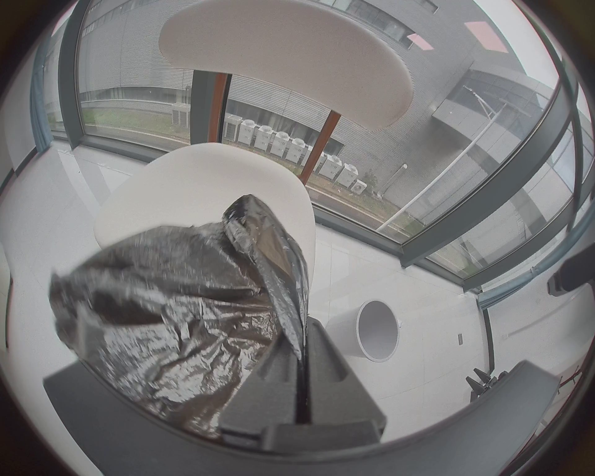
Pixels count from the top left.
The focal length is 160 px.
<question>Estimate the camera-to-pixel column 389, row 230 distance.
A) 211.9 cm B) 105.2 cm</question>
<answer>B</answer>
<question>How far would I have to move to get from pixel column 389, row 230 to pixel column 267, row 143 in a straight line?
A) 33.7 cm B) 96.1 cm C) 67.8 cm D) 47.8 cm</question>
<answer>B</answer>
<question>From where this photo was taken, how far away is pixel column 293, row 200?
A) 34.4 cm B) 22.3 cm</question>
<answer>A</answer>
